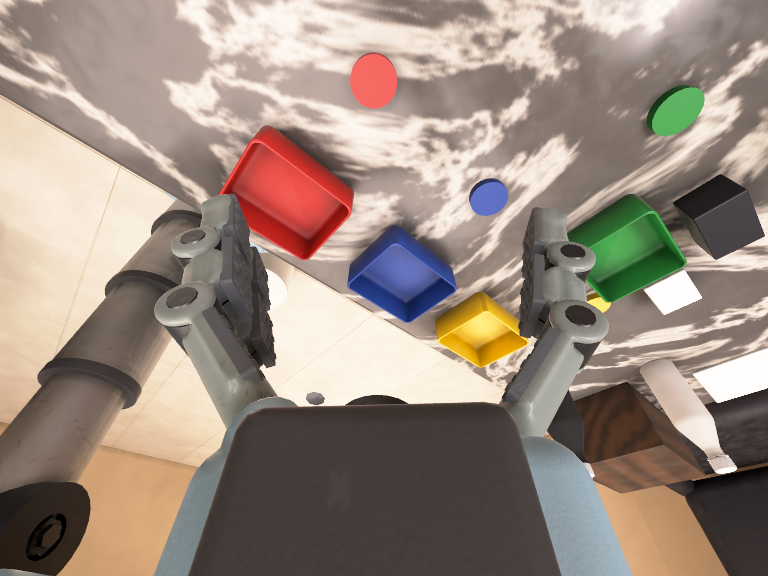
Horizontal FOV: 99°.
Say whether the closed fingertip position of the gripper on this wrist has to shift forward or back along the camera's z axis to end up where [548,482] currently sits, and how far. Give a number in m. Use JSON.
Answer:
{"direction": "back", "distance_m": 0.095}

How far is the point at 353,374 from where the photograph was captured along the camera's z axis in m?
2.142

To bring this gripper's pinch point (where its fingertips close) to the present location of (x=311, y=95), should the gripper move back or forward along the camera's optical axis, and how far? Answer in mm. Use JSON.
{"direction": "forward", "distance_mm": 179}

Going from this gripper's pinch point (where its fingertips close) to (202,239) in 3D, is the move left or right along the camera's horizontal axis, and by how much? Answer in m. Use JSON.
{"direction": "left", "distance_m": 0.061}

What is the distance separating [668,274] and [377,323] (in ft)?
4.708

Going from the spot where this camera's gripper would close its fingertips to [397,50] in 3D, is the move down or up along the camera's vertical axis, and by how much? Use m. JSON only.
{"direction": "up", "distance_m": 0.191}

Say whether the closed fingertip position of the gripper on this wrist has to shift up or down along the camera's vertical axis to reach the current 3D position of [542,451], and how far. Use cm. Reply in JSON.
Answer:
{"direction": "down", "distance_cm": 5.0}

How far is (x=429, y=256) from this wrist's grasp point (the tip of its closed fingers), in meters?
0.296

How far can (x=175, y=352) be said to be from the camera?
1.977 metres

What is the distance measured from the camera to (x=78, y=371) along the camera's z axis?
439 mm

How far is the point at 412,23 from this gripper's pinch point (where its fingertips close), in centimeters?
24.9

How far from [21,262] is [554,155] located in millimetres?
2160

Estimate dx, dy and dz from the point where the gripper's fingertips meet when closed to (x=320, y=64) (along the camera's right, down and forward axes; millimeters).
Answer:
(-61, -183, 161)

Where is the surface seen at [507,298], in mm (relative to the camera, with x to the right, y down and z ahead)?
(195, 17, 519)

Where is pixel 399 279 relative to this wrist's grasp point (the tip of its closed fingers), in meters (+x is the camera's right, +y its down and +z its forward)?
(0.021, 0.012, 0.344)

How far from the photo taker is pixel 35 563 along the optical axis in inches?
13.29

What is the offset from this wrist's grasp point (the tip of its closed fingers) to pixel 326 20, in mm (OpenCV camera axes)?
(-51, -206, 139)

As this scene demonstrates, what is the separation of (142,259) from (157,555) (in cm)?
360.2

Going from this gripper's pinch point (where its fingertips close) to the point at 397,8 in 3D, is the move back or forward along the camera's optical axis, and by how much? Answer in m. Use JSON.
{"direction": "forward", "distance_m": 0.133}

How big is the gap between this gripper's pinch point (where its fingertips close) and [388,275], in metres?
0.338
